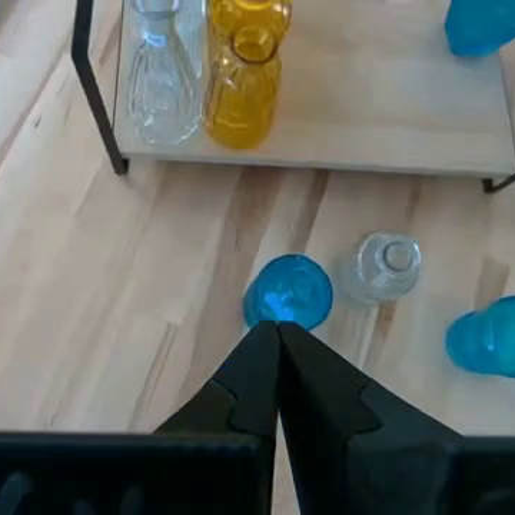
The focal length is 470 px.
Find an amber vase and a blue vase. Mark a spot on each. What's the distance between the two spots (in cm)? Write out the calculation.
Amber vase: at (241, 95), depth ≈ 37.4 cm
Blue vase: at (504, 341), depth ≈ 37.9 cm
Gap across the image ≈ 29.5 cm
Depth gap = 37.9 − 37.4 = 0.5 cm
Straight-line distance = √(gap across the image² + depth gap²) = √(29.5² + 0.5²) = 29.5 cm
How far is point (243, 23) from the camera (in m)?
0.37
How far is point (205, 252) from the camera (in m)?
0.45
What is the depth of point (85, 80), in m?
0.31
